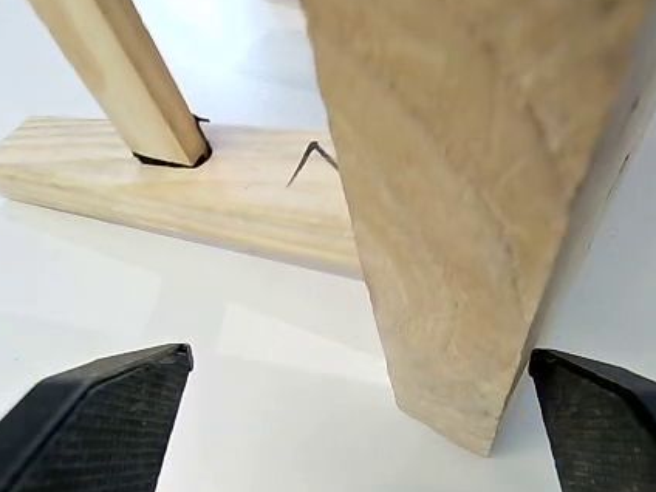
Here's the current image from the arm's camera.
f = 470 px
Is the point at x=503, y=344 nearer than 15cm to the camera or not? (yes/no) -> Yes
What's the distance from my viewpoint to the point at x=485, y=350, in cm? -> 7.6cm
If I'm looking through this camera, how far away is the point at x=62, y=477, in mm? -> 61mm
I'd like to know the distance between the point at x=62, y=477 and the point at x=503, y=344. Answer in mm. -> 66mm
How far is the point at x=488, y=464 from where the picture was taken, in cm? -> 10.8cm
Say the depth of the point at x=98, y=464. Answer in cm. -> 6.9cm
